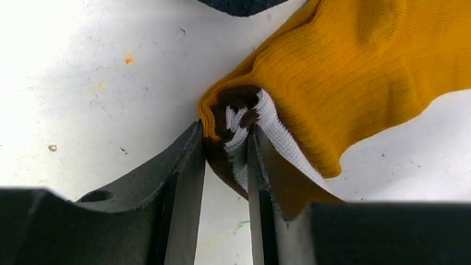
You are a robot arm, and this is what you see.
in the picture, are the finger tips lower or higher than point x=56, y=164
higher

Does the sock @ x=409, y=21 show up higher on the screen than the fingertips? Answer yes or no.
yes

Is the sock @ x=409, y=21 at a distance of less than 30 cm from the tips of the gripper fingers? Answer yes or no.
yes

